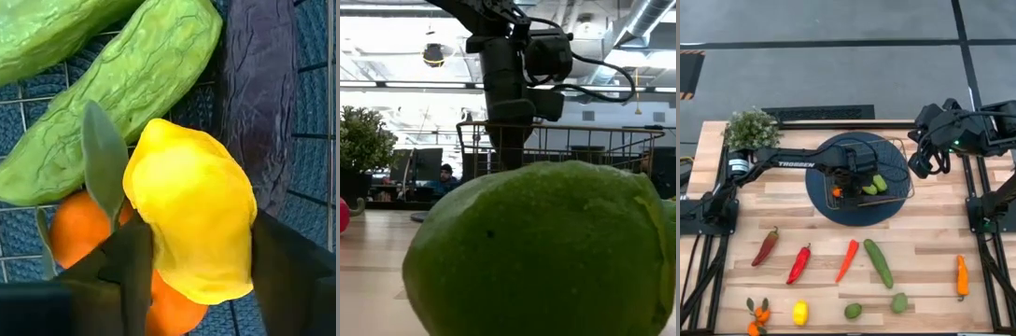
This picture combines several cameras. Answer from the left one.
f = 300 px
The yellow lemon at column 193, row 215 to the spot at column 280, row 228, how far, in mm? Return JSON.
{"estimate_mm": 25}
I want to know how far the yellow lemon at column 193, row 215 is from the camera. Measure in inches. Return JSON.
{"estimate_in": 3.5}
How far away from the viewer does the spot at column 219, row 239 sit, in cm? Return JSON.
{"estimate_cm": 8.9}
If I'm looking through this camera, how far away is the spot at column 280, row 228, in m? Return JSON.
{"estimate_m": 0.087}
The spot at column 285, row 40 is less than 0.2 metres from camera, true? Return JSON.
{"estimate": true}
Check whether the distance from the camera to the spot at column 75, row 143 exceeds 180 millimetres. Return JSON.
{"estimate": false}
